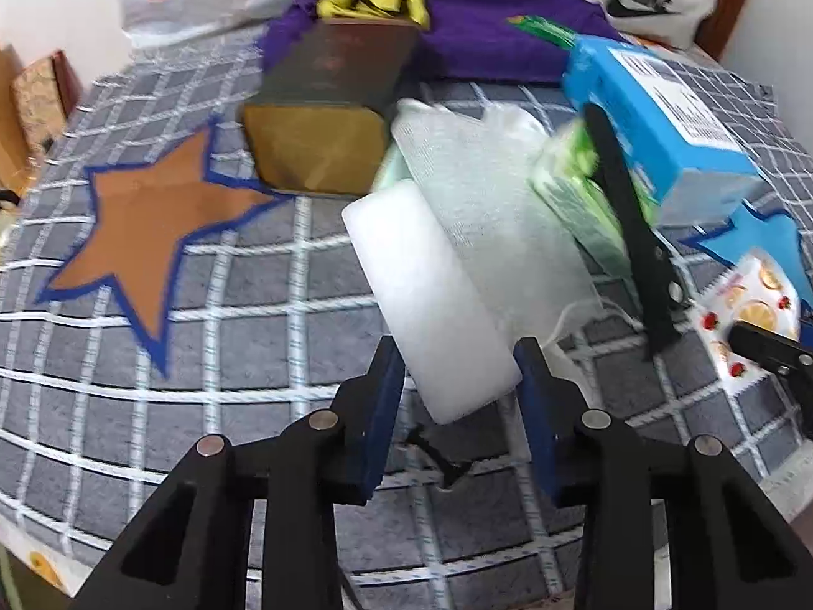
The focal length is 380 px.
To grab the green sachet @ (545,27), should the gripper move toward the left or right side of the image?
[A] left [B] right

[B]

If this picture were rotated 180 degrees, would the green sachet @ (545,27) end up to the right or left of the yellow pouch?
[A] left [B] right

[A]

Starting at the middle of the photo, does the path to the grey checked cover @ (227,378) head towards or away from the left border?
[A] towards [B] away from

[A]

